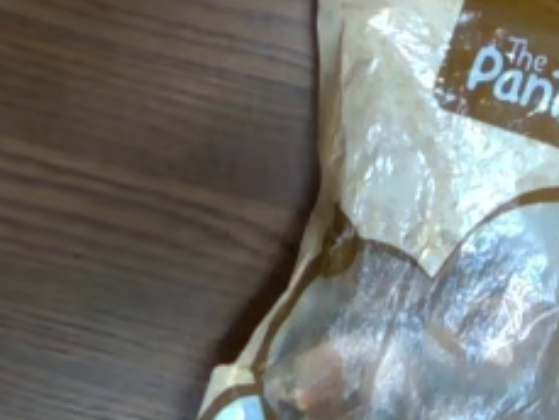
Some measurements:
Camera distance of the brown snack pouch at (504, 264)? 23.9cm
Camera distance of pixel (201, 137)? 26.4cm
Camera distance of pixel (6, 211)? 26.9cm
Camera distance of pixel (313, 389)? 25.3cm
Camera distance of pixel (433, 318)? 24.4cm
Camera distance of pixel (198, 23)? 25.5cm
Please tell me the depth of pixel (223, 115) as seen from the camera. 26.2cm
How far is pixel (50, 69) from where the picture was taken? 25.8cm
